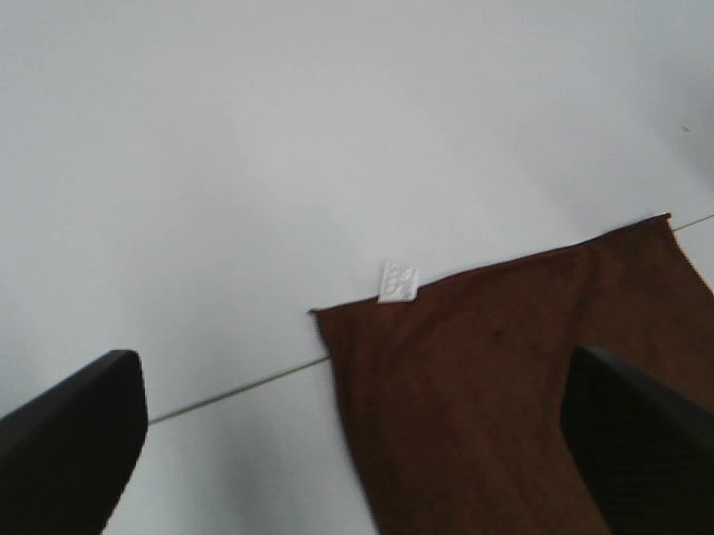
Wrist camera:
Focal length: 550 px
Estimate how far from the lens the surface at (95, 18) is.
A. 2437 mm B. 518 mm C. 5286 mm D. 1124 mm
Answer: B
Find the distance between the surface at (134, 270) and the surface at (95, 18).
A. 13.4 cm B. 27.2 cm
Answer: B
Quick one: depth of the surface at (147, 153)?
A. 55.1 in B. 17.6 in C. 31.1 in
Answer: B
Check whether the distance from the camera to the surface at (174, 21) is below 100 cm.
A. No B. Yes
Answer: B
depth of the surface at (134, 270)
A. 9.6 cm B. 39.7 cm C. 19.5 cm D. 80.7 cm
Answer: B
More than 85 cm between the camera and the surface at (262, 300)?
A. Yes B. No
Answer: B
